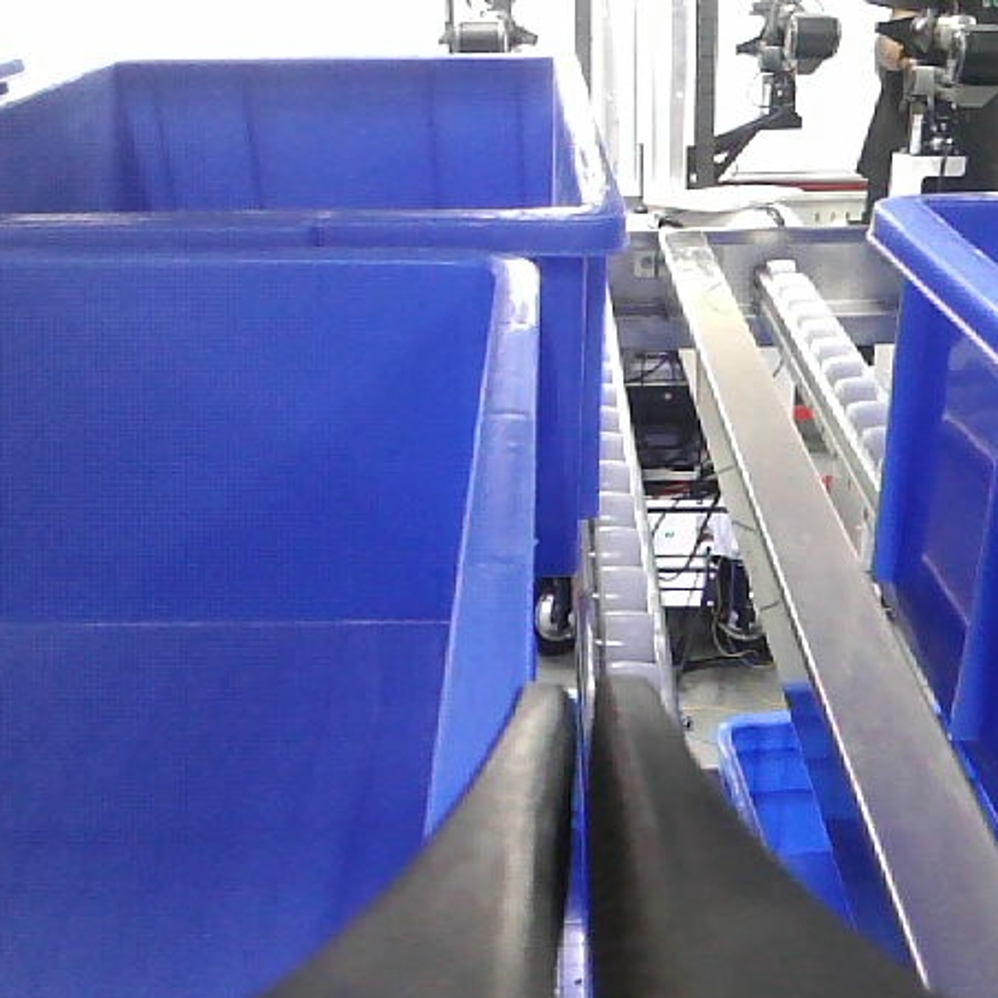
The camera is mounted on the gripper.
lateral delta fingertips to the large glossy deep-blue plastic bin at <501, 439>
left: 20 millimetres
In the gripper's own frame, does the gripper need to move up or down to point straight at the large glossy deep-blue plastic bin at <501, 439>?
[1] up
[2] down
2
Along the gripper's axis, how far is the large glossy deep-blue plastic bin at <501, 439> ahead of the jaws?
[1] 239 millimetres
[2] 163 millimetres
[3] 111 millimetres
2
